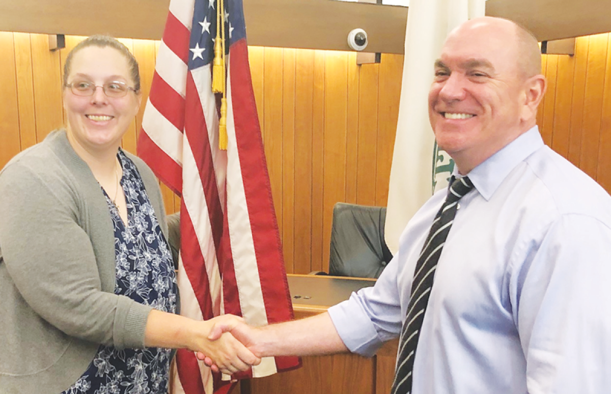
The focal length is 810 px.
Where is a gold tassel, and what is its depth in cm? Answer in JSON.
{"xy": [218, 67], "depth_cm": 194.9}
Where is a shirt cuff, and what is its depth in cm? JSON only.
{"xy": [355, 327], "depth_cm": 156.9}
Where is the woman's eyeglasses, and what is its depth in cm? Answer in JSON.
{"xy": [106, 88], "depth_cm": 155.0}
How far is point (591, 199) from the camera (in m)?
1.194
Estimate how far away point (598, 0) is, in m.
2.704
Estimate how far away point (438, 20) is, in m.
2.099
